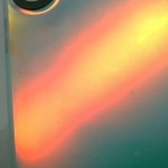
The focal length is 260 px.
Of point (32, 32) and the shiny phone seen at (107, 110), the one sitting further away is point (32, 32).
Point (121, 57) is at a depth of ninety-eight millimetres.
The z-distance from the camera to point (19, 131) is ninety-four millimetres.
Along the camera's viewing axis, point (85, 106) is ninety-four millimetres out.
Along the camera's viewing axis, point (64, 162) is eighty-nine millimetres out.
